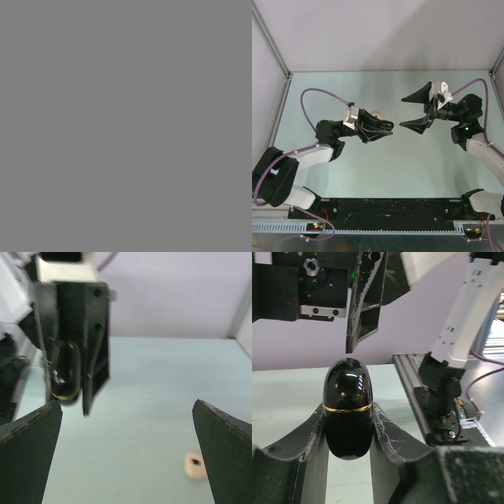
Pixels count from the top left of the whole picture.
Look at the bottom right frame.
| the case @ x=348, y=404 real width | 0.022 m |
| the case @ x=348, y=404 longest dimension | 0.048 m |
